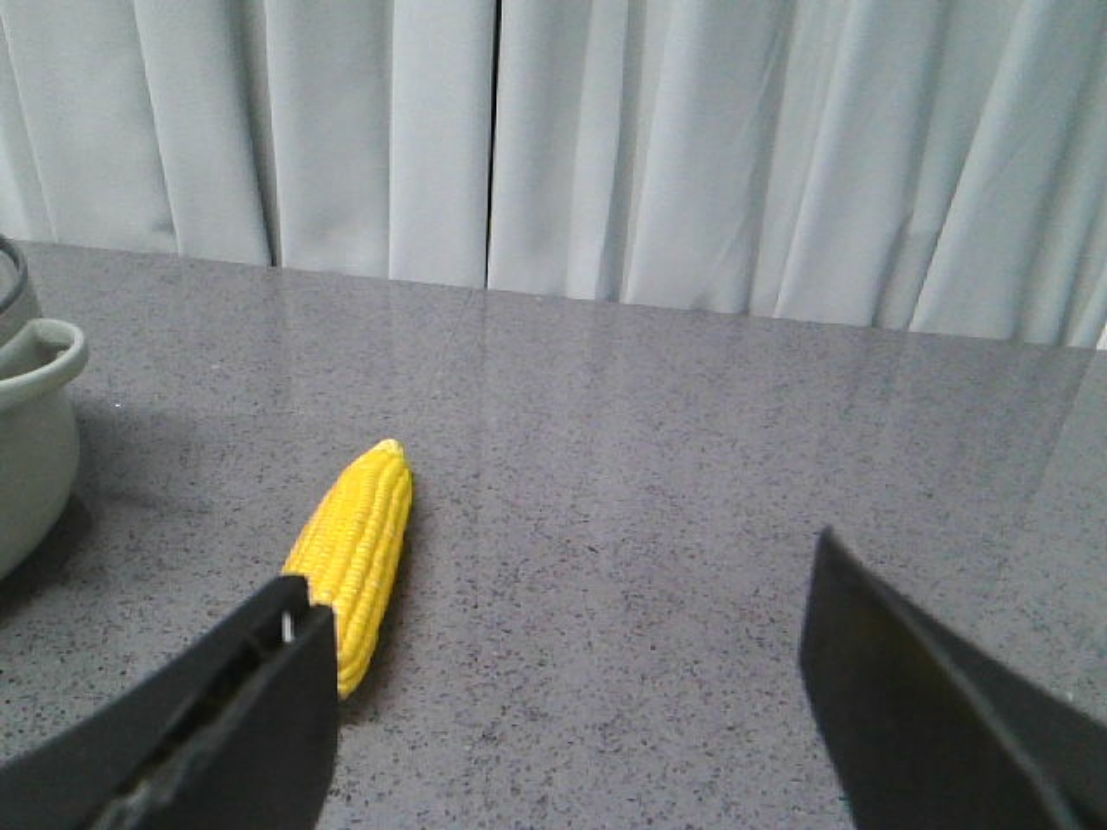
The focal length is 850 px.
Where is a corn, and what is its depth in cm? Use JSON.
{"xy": [348, 549], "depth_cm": 38.2}
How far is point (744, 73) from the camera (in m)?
0.679
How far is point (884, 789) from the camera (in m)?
0.092
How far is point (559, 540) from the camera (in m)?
0.477
